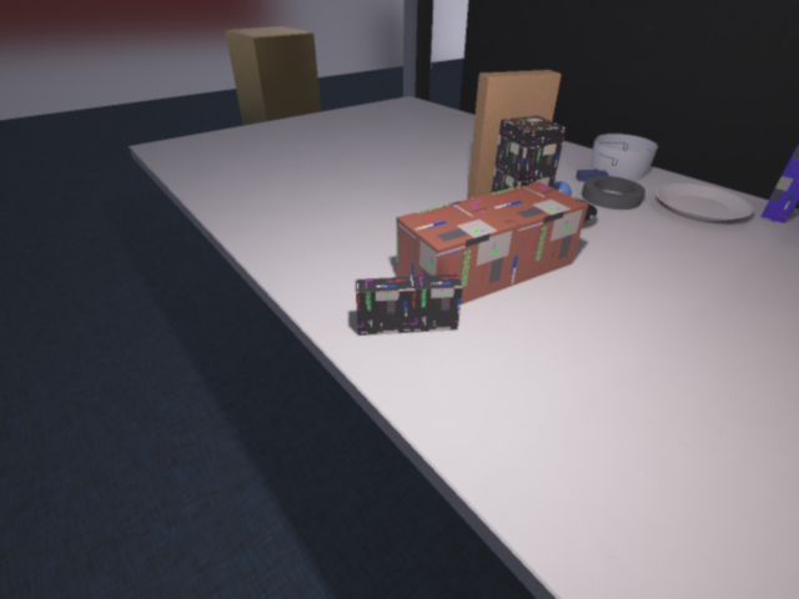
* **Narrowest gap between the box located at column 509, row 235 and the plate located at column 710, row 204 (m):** 0.288
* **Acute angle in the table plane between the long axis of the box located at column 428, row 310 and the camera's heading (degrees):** 84
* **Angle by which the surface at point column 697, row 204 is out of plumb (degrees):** 90
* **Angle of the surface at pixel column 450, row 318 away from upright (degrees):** 0
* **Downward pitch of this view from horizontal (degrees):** 36
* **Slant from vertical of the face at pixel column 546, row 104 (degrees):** 0
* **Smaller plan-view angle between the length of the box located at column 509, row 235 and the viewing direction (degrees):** 60
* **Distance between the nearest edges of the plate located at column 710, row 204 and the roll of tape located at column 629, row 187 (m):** 0.020
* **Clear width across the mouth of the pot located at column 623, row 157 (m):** 0.125
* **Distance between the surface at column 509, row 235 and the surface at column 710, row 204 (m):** 0.553
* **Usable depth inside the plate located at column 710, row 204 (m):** 0.015
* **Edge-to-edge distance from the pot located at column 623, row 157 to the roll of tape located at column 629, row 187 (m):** 0.046
